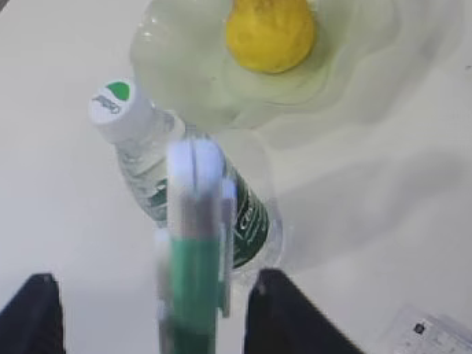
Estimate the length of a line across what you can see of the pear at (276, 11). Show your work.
True size ≈ 6.1 cm
Edges: (233, 4), (312, 17)
Size in pixels = √((312 − 233)² + (17 − 4)²) = 80 px
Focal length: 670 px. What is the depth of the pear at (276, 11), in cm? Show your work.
Distance from the camera = focal length × true size / size in pixels = 670 × 6.1 / 80 = 51.1 cm
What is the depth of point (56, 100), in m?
0.703
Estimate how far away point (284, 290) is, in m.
0.105
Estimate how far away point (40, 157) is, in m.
0.665
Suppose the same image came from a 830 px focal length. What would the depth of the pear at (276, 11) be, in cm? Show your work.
Distance from the camera = focal length × true size / size in pixels = 830 × 6.1 / 80 = 63.3 cm
